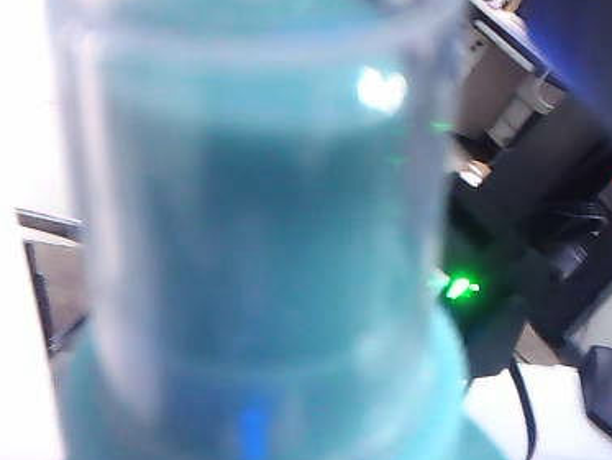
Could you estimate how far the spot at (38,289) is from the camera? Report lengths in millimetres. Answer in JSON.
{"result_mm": 376}

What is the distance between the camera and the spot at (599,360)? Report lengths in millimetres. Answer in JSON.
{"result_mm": 656}

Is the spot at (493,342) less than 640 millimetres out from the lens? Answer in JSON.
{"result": true}

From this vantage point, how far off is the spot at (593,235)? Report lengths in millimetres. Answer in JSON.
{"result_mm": 371}

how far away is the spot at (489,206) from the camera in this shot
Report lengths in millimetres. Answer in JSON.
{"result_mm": 376}

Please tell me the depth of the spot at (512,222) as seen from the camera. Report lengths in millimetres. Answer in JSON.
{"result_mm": 368}

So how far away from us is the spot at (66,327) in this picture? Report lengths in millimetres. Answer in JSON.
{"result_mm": 364}

